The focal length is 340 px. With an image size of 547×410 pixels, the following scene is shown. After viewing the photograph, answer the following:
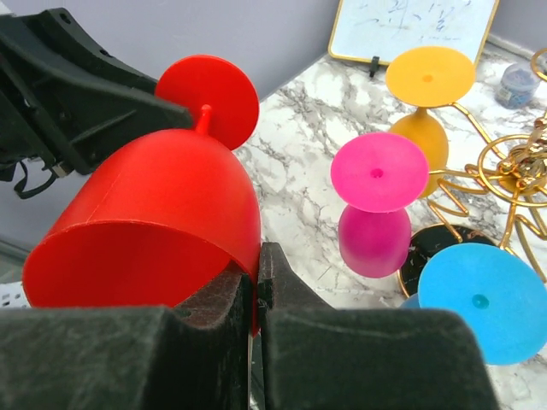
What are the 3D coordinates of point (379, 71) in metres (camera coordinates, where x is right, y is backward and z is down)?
(0.224, -0.722, -0.292)

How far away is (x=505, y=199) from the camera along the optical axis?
249mm

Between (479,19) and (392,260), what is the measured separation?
55.0 cm

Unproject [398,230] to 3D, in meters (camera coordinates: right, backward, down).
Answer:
(0.121, -0.329, 0.023)

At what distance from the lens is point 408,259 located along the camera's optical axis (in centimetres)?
51.0

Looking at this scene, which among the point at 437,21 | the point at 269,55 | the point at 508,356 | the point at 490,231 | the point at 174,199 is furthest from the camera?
the point at 269,55

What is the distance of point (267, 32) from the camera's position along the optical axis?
700 mm

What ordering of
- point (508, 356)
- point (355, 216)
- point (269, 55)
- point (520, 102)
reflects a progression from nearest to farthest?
point (508, 356)
point (355, 216)
point (520, 102)
point (269, 55)

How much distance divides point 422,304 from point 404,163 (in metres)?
0.110

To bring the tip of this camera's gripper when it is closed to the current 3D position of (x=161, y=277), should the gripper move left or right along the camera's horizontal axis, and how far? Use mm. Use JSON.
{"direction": "left", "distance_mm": 44}

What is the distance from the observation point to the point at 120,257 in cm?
14.1

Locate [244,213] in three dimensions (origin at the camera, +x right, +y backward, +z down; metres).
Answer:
(-0.011, -0.126, 0.002)

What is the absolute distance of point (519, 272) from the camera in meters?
0.210

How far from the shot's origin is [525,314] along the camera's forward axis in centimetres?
19.9

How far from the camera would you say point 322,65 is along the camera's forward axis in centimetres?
77.0

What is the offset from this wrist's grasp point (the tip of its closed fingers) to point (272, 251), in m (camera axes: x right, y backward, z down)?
(0.006, 0.020, -0.001)

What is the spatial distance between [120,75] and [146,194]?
6.80 inches

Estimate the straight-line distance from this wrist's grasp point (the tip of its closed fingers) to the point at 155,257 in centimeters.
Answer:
4.8

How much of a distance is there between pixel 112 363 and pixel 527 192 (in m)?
0.309

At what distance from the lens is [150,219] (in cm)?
9.4

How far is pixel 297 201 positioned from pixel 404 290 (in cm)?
24.0

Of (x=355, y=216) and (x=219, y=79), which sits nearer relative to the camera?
(x=219, y=79)

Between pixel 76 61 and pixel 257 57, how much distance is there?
0.553 metres

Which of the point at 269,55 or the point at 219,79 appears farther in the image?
the point at 269,55

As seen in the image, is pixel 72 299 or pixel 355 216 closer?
pixel 72 299

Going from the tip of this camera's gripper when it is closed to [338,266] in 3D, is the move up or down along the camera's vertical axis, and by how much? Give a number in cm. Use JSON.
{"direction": "down", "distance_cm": 8.0}

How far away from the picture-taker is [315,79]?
0.753m
